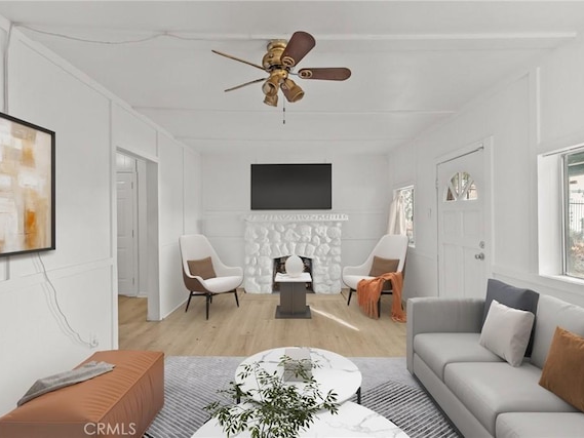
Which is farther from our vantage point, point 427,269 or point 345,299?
point 345,299

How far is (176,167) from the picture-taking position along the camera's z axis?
5121mm

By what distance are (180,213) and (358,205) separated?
3.06m

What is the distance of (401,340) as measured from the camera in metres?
3.76

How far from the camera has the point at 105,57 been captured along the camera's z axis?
255 cm

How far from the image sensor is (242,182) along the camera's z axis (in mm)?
6352

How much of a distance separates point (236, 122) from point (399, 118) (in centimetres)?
190

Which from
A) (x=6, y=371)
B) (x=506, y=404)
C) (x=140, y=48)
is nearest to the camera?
(x=506, y=404)

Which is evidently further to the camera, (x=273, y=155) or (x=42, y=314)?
(x=273, y=155)

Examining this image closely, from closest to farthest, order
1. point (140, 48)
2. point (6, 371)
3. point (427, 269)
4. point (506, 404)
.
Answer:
point (506, 404)
point (6, 371)
point (140, 48)
point (427, 269)

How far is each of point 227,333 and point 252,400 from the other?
2232 millimetres

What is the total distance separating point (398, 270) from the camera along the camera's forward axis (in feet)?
16.3

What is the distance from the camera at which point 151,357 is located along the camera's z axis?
2.38 metres

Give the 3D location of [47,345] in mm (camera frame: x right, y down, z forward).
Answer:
(-1635, 845, 2388)

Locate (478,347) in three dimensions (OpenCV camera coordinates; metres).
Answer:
(1.25, 0.86, 2.37)

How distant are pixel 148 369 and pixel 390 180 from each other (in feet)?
16.7

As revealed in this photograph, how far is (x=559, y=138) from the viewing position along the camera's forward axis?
7.69 ft

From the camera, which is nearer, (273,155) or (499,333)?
(499,333)

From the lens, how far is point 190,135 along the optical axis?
492 centimetres

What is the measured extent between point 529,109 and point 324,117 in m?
1.98

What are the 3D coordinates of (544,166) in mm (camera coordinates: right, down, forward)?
(1822, -378, 2556)

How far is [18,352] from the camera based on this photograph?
2134mm

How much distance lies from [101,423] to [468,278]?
10.8ft
